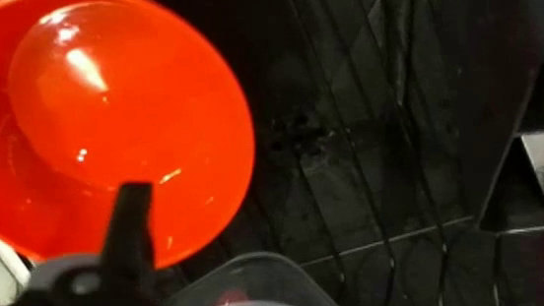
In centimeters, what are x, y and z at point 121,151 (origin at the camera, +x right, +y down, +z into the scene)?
(-7.4, -0.1, 34.9)

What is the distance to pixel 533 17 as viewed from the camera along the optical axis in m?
0.158

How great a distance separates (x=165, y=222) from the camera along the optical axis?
1.102 ft

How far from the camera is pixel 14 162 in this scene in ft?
1.110

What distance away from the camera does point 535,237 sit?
0.386m

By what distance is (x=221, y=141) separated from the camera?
0.319 metres

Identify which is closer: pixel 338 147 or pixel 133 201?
pixel 133 201

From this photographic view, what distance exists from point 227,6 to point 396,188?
13.2 cm

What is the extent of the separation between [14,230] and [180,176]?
8.1 cm

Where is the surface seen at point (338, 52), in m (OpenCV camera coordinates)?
(0.032, -0.050, 0.358)

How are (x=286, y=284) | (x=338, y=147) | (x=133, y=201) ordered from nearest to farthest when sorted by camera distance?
(x=133, y=201)
(x=286, y=284)
(x=338, y=147)

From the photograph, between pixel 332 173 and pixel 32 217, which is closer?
pixel 32 217

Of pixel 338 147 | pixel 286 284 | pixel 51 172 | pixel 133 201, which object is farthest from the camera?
pixel 338 147

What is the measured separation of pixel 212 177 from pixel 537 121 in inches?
5.95

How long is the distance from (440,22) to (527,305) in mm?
168

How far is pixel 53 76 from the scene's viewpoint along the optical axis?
1.102ft

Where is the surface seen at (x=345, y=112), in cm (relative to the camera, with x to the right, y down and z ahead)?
(3.7, -2.1, 37.3)

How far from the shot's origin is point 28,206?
335 millimetres

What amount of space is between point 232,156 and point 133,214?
176 millimetres

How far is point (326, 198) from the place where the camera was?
1.296ft

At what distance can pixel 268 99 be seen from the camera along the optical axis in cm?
37.0

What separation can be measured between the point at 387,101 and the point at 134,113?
0.416 feet
